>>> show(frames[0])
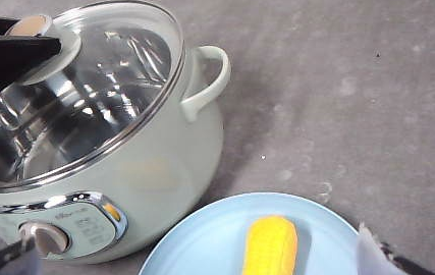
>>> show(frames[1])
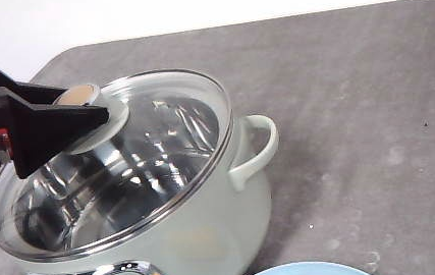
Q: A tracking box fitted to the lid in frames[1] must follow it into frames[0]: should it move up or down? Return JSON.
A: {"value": "up"}
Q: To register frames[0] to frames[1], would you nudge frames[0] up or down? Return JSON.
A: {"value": "down"}
